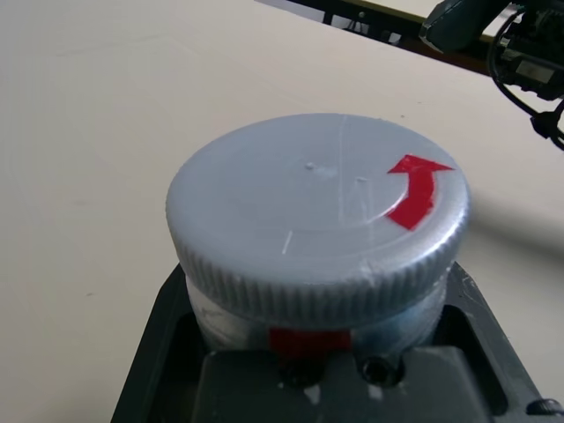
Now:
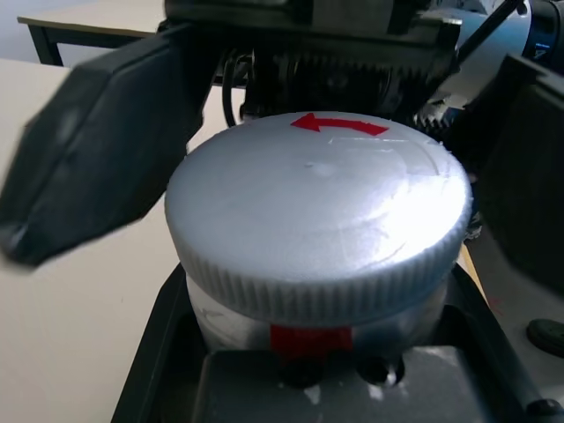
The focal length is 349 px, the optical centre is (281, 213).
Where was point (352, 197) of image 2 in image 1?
moved
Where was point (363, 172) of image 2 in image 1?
moved
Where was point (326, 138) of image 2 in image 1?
moved
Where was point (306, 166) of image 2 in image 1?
moved
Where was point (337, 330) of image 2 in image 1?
on the gripper
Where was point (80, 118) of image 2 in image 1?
out of view
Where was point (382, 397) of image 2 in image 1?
on the gripper
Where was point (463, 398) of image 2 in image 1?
on the gripper
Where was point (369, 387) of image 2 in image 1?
on the gripper
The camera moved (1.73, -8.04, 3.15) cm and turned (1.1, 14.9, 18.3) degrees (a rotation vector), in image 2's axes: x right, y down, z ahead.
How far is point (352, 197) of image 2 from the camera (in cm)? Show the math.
In image 1: it moved, so can't triangulate
Estimated depth ≈ 6.7 cm
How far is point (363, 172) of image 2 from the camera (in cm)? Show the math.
In image 1: it moved, so can't triangulate
Estimated depth ≈ 7.2 cm
